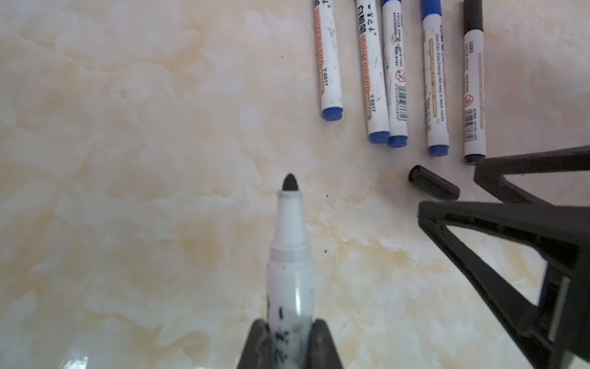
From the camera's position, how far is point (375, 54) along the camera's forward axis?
21.7 centimetres

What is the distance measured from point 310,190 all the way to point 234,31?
0.110 meters

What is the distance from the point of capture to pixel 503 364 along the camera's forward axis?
0.785 ft

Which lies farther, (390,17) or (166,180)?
(390,17)

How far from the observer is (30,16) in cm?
16.7

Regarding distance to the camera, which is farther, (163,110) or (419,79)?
(419,79)

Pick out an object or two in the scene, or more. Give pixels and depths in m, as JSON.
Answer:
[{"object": "white pen", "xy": [290, 262], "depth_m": 0.085}, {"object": "black cap", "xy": [472, 9], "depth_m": 0.254}]

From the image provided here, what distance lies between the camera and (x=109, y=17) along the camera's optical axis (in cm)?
18.0

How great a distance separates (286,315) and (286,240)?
18mm

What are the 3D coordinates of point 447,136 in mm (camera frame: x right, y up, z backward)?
(110, 33, -229)

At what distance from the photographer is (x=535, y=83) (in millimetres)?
283

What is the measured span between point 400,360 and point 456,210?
112 millimetres

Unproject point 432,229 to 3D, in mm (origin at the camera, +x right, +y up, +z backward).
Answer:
(72, -21, -172)

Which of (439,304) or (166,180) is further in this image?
(439,304)

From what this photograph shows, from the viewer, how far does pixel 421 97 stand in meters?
0.242

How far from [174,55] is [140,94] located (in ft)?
0.101

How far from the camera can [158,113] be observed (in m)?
0.183

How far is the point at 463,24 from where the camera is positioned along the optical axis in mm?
265
